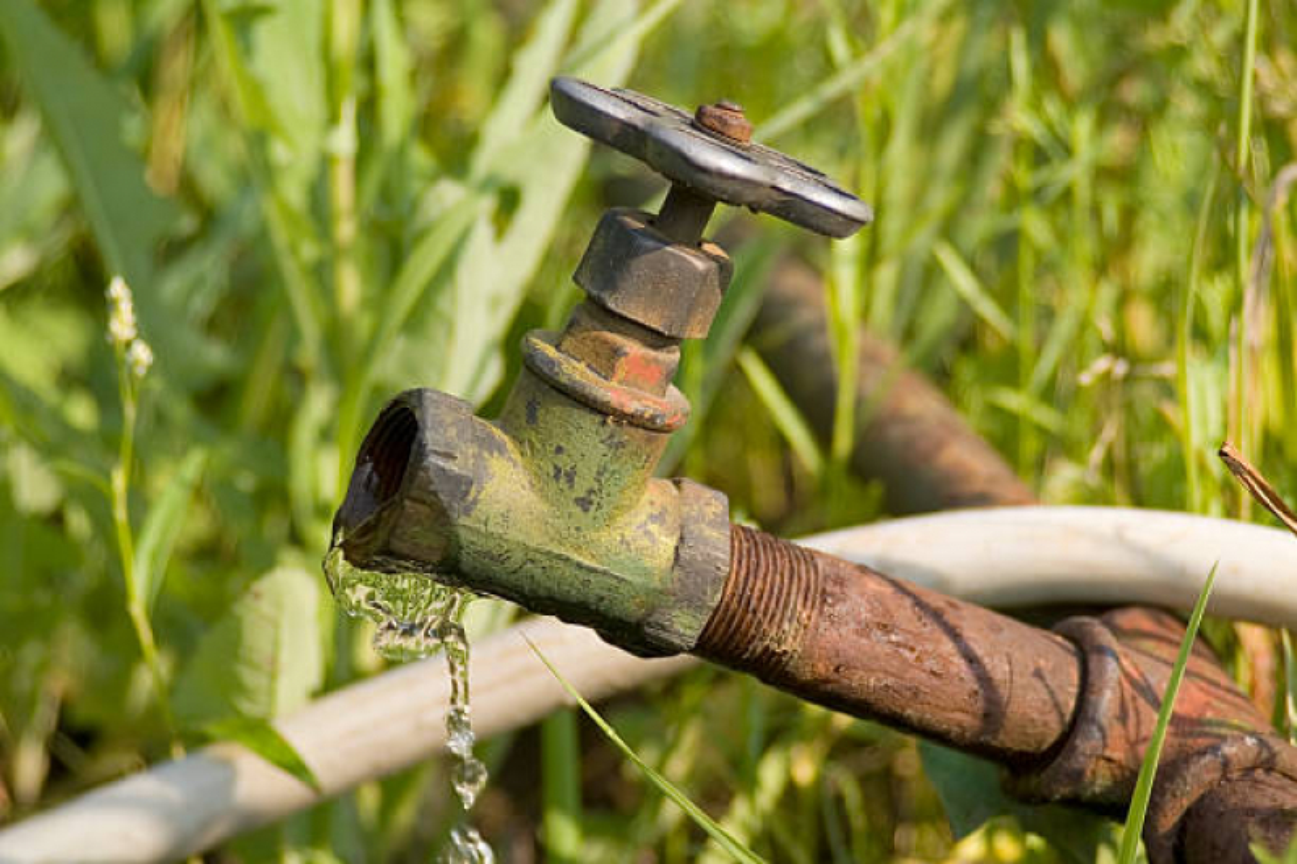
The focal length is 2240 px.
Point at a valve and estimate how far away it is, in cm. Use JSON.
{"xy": [593, 405], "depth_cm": 41.1}
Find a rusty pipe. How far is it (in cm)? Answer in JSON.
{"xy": [893, 650], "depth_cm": 44.5}
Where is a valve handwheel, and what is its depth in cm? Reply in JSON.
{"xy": [706, 159], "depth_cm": 38.7}
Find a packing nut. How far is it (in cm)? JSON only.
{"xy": [653, 275], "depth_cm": 40.7}
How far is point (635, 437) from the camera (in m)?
0.416
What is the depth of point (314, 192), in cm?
60.3
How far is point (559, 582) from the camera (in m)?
0.422
